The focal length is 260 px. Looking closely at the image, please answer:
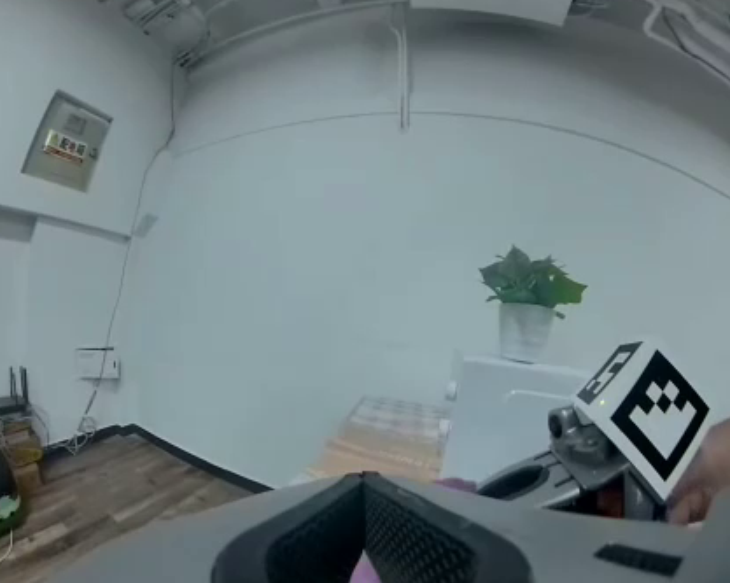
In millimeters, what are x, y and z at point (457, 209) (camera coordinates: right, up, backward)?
(410, 376, -1164)

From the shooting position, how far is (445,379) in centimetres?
105.2

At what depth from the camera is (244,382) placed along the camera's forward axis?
125.8 cm

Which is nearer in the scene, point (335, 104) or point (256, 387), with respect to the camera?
point (256, 387)

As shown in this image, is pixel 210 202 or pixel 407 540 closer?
pixel 407 540

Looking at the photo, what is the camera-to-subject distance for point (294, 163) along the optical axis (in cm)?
138.1

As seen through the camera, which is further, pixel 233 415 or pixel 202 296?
pixel 202 296

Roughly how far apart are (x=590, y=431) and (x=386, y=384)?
103.8cm

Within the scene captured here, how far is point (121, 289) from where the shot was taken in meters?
1.478

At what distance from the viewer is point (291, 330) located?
48.78 inches

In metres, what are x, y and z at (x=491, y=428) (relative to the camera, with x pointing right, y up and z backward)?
(0.213, -0.218, -0.375)

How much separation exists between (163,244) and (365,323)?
147.6 centimetres

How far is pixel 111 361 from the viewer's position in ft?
4.354

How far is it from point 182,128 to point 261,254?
4.646 ft

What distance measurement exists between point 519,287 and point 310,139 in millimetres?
1379

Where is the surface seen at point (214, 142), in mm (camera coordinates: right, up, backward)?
(-972, 1030, -1565)

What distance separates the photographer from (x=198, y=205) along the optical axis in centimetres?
150.5

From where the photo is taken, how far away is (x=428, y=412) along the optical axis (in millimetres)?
877

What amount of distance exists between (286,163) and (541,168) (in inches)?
50.27

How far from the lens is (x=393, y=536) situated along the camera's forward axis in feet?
0.209

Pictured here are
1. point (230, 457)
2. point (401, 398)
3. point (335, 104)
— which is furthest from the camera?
point (335, 104)

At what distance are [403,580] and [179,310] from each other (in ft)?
5.871

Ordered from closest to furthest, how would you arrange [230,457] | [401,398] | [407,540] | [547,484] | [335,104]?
[407,540] < [547,484] < [401,398] < [230,457] < [335,104]
